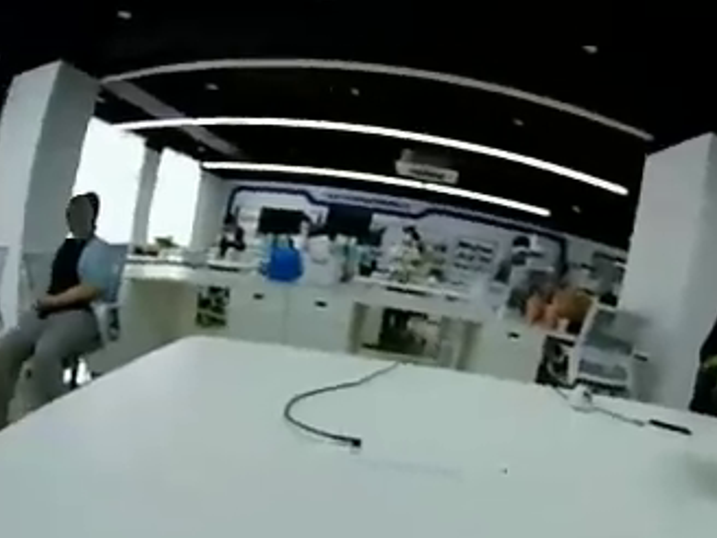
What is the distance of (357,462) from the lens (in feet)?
1.745

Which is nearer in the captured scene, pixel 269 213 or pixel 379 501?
pixel 379 501

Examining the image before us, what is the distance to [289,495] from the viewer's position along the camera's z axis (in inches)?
17.10

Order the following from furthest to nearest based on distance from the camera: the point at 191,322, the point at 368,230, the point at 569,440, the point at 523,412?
the point at 368,230 → the point at 191,322 → the point at 523,412 → the point at 569,440

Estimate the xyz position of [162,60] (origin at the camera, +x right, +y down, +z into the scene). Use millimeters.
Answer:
(-1716, -1864, 3431)

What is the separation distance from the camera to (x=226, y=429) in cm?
58.7

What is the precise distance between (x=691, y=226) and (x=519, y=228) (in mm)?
2268

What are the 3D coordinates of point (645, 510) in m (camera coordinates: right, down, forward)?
(0.362, 0.294, 0.443)

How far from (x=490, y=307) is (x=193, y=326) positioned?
2.237 meters

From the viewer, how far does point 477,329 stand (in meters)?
2.734

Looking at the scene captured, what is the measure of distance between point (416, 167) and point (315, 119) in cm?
122.3

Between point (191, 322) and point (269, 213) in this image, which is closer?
point (191, 322)

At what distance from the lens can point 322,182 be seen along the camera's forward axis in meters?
5.219

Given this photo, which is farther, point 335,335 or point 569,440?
point 335,335

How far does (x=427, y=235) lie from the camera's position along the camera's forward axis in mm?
4684

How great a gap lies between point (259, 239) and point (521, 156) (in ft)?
9.179

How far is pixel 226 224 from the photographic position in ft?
16.943

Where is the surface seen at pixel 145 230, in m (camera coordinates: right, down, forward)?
(-2.293, -0.538, 4.629)

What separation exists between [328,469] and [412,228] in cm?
432.9

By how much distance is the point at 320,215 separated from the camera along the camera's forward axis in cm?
498.9

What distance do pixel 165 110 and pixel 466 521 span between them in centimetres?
499.5

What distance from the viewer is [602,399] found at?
1024mm

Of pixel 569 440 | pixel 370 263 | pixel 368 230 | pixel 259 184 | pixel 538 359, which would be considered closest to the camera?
pixel 569 440
